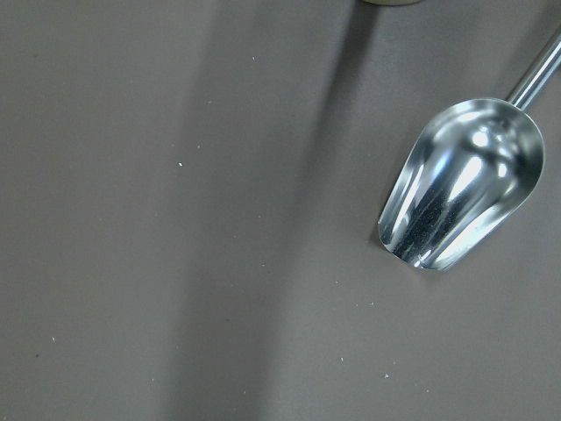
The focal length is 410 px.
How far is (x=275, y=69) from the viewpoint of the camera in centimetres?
37.1

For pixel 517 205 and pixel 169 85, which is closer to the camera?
pixel 517 205

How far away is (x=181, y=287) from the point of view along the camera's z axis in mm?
366

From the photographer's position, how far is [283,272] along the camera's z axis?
1.187 ft

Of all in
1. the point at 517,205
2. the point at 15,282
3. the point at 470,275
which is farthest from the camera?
the point at 15,282

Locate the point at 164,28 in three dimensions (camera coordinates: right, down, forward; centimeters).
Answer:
(-11.0, -16.9, 38.0)

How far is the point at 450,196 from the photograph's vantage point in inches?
13.16

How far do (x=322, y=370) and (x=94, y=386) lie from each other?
8.13 inches

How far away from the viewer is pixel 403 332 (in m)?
0.353

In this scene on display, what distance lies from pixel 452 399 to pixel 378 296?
0.107 meters

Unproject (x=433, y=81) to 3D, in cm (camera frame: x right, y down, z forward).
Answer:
(13.6, -11.4, 36.2)

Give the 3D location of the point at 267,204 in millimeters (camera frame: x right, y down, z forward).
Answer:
(-12, -4, 365)

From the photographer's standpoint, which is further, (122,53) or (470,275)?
(122,53)

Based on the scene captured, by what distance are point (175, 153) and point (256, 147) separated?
7.5cm

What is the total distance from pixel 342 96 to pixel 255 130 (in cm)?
8.4

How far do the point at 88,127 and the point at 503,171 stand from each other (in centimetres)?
36.8

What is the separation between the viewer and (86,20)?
0.385 meters

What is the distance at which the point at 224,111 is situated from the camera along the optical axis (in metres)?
0.372

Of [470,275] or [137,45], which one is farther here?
[137,45]

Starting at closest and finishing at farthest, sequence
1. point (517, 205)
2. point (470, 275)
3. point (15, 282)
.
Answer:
1. point (517, 205)
2. point (470, 275)
3. point (15, 282)

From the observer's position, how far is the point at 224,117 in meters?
0.372

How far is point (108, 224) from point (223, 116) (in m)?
0.145

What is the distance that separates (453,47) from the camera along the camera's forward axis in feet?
1.189
